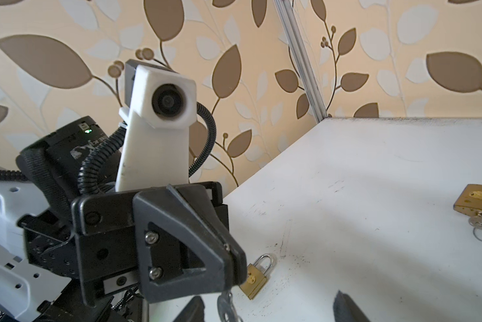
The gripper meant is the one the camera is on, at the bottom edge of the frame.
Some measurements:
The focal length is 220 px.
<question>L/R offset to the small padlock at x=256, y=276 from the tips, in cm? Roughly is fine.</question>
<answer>left by 2 cm</answer>
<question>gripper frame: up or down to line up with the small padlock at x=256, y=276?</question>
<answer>down</answer>
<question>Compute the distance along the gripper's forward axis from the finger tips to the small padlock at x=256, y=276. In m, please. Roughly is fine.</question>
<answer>0.20 m</answer>
